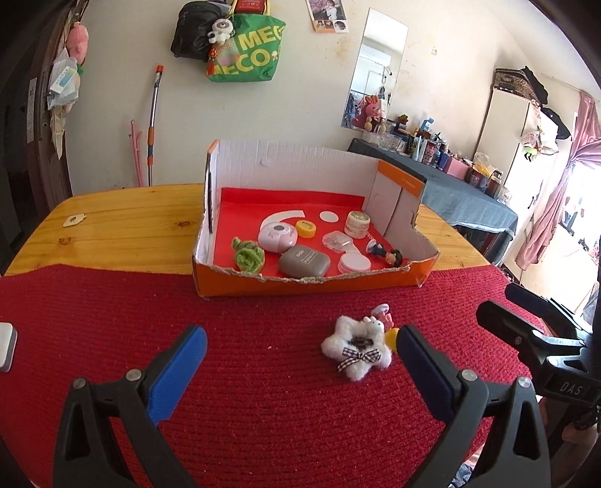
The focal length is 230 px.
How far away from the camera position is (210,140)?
1076 millimetres

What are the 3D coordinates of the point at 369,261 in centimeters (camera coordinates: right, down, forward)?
(8.4, 0.0, 27.6)

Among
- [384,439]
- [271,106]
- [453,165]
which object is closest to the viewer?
[384,439]

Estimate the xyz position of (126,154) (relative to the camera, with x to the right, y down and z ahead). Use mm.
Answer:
(-1009, -611, 937)

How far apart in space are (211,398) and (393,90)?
1.640 metres

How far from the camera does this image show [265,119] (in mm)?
1084

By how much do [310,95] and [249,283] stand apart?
4.163 ft

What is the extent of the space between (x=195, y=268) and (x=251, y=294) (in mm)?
60

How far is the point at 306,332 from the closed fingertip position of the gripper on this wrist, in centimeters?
7.8

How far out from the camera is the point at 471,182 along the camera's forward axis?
1.220m

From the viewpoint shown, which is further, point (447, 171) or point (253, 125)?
point (447, 171)

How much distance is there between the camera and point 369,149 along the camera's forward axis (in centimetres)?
110.3

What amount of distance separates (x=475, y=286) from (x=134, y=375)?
17.17 inches

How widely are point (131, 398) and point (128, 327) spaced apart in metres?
0.154

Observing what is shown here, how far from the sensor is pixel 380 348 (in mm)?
182

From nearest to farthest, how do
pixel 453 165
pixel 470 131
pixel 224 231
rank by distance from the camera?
pixel 224 231 < pixel 453 165 < pixel 470 131

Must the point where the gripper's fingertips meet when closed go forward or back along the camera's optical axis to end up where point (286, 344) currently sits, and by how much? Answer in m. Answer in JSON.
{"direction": "forward", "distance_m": 0.058}

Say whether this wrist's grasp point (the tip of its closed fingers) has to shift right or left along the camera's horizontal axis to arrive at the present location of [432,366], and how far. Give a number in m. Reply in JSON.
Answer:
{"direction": "right", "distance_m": 0.050}

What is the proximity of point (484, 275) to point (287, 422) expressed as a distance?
436 millimetres

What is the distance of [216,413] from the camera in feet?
0.427

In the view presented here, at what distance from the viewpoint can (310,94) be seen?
103.3 cm

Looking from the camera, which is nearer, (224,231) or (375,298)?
(375,298)

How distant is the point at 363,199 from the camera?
0.414m

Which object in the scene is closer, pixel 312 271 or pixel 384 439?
pixel 384 439

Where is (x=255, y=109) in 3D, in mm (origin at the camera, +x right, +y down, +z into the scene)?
(-246, -815, 1027)

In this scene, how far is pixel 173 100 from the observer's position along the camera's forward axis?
85.1cm

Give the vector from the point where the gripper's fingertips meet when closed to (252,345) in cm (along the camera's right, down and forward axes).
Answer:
(-4.1, 3.7, 5.2)
